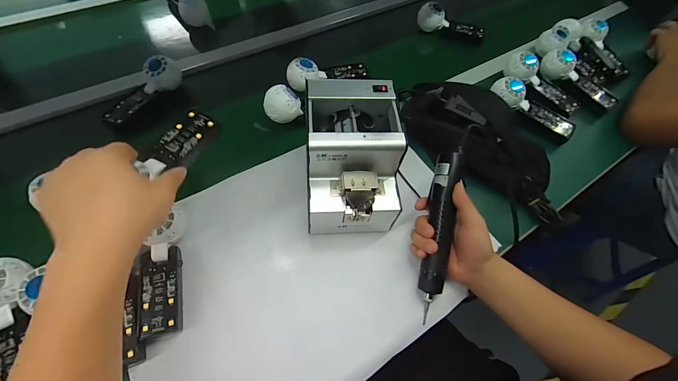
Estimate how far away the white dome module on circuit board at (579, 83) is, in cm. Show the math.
Edges: (547, 53), (602, 113)
Actual size ≈ 18.3 cm
Size in pixels = √((602 - 547)² + (113 - 53)²) = 81 px
Focal length ≈ 300 px
Depth = focal length × actual size / size in pixels = 300 × 18.3 / 81 = 67.8 cm
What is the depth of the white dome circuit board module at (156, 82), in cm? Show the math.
Edges: (102, 117), (179, 66)
Actual size ≈ 17.2 cm
Size in pixels = √((179 - 102)² + (117 - 66)²) = 92 px
Depth = focal length × actual size / size in pixels = 300 × 17.2 / 92 = 56.1 cm
